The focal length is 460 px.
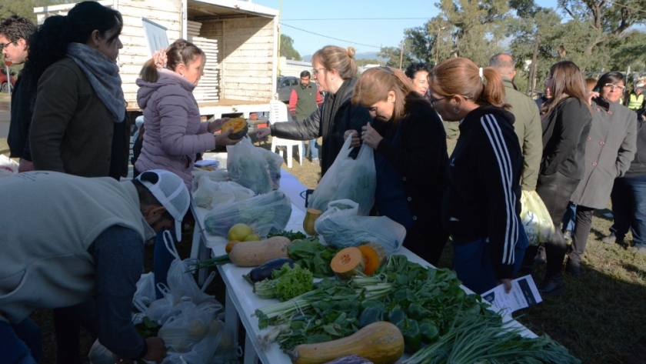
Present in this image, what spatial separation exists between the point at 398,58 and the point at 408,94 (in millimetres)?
43809

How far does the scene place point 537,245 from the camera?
3.69 metres

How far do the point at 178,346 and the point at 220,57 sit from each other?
29.1 ft

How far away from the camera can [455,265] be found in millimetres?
2344

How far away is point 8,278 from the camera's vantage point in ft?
4.85

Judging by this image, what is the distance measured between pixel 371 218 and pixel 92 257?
134 centimetres

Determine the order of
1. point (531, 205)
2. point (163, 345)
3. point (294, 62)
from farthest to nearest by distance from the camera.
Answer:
point (294, 62) → point (531, 205) → point (163, 345)

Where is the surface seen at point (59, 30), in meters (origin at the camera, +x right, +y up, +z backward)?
(-1.39, 0.80, -2.41)

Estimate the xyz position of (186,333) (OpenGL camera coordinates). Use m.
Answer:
(-0.71, -0.78, -2.36)

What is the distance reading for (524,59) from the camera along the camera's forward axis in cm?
3234

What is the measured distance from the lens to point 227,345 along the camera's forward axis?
250 cm

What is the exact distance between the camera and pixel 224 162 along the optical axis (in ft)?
16.5

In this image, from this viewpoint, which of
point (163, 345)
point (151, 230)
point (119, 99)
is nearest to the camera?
point (151, 230)

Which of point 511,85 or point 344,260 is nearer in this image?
point 344,260

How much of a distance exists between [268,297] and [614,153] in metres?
4.23

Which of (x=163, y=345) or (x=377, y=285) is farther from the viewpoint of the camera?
(x=163, y=345)

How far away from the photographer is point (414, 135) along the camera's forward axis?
2490 millimetres

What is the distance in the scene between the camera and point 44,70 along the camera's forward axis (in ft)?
8.07

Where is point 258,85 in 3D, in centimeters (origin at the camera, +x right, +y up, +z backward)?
(-140, 209, -982)

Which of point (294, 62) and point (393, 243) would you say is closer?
point (393, 243)

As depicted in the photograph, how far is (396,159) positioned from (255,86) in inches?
310

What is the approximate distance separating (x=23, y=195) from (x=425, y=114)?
186 cm

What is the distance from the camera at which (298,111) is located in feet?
33.0
